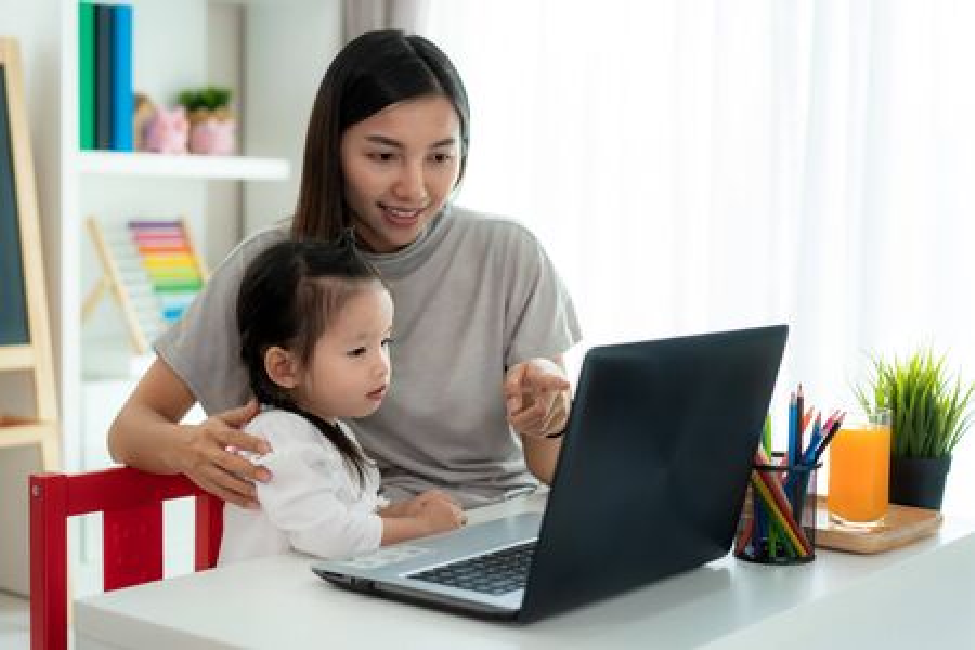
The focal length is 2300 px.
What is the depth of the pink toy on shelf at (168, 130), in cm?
529.9
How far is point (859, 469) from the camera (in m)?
2.71
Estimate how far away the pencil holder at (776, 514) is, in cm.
260.8
